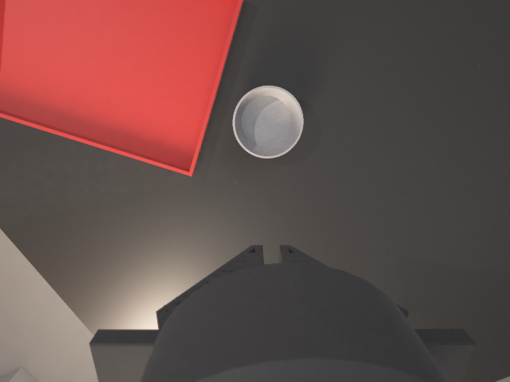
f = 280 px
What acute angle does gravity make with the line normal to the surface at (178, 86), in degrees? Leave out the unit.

0

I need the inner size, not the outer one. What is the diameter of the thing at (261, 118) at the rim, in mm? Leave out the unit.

57

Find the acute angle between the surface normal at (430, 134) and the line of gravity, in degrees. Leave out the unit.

0

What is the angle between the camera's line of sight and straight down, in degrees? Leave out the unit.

18

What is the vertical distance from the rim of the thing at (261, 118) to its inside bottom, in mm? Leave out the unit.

20

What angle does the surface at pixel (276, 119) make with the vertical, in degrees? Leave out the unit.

90

